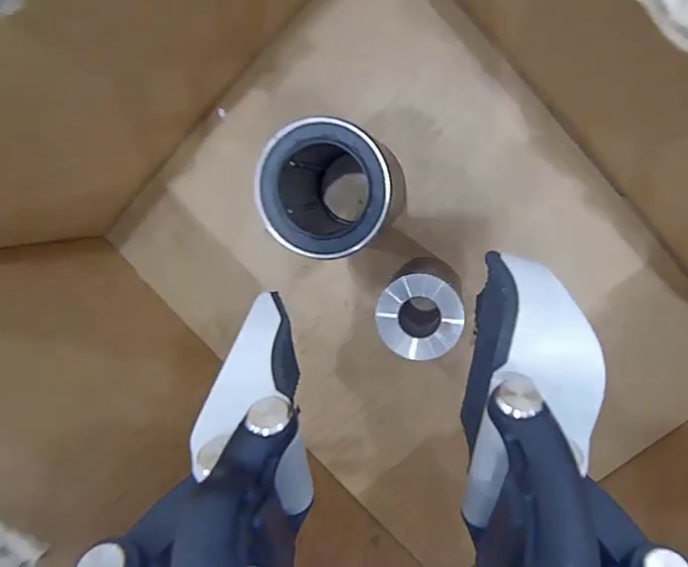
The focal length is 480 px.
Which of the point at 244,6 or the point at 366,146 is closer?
the point at 366,146

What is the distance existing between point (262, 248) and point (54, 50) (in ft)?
0.414

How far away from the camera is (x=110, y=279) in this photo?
257 mm

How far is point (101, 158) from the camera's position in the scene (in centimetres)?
21.8

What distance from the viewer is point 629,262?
216 millimetres

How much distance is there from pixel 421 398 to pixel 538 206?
0.118m

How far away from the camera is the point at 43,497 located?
0.157 metres

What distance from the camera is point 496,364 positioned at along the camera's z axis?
0.083m

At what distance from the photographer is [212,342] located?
10.78 inches

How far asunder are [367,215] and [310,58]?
107mm

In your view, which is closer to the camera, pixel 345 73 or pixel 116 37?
pixel 116 37

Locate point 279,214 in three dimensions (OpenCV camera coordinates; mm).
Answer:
(-25, -25, 181)

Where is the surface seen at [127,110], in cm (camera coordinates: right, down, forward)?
(-8.9, -7.0, 20.3)

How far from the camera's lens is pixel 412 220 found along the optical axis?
0.238 meters

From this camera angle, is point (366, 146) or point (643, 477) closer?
point (366, 146)

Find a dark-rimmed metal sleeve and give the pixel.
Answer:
[324, 186]

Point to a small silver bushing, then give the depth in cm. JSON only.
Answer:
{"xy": [418, 317], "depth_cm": 20.3}

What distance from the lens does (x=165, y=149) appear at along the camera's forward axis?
25.1 cm

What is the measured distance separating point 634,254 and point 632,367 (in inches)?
2.33
